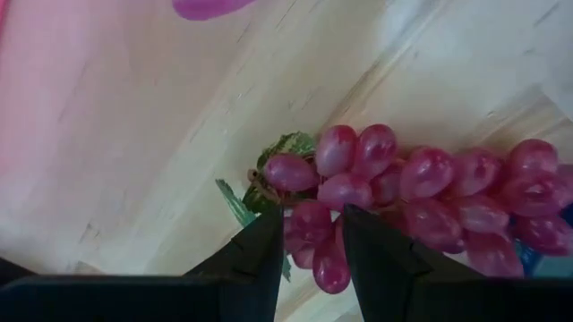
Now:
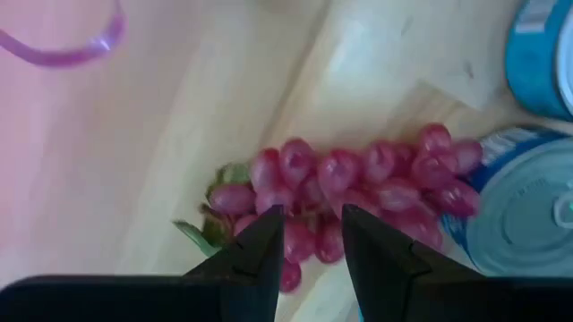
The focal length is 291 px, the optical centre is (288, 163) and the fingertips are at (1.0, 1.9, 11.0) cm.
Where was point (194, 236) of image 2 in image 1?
[235, 201]
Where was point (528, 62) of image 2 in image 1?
out of view
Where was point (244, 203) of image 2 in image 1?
[302, 181]
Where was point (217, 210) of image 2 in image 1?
[269, 181]
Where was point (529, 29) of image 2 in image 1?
out of view
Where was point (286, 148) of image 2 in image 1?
[369, 133]
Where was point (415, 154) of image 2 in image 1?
[510, 172]
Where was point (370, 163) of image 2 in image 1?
[466, 174]
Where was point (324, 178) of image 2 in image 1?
[408, 179]
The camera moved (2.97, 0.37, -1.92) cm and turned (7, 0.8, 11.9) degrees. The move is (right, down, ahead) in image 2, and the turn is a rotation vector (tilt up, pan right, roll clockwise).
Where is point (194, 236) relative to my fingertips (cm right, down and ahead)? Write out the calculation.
In image 1: (235, 201)
Lens distortion: small
Corrected for the turn = (235, 201) rotated by (-7, -0.8, -11.9) degrees = (242, 249)
Shift in x = 242 - 194 = 48 px
Pixels from centre = 242 - 288 = -46 px
Depth = (focal length * move right - pixels from centre * move ahead) / shift = (291 * 2.97 - (-46) * (-1.92)) / 48 = (864.27 - 88.32) / 48 = 775.95 / 48 = 16.2 cm
Right of the camera = (x - centre x) * depth / focal length = (194 - 288) * 16.2 / 291 = -5.2 cm
Down from the camera = (y - centre y) * depth / focal length = (236 - 163) * 16.2 / 291 = 4.1 cm
Offset = (right, down, depth) - fingertips = (-5.2, 4.1, 16.2) - (1.0, 1.9, 11.0) = (-6.2, 2.2, 5.2) cm
Between the fingers? no
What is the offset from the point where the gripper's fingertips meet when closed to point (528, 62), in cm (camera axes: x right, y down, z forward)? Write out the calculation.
In image 1: out of view, so can't triangulate
Estimated depth ≈ 13.2 cm
Right of the camera ≈ 11.0 cm
Down from the camera ≈ -4.7 cm
Offset = (right, down, depth) - fingertips = (11.0, -4.7, 13.2) - (1.0, 1.9, 11.0) = (10.0, -6.6, 2.2) cm
Between the fingers? no
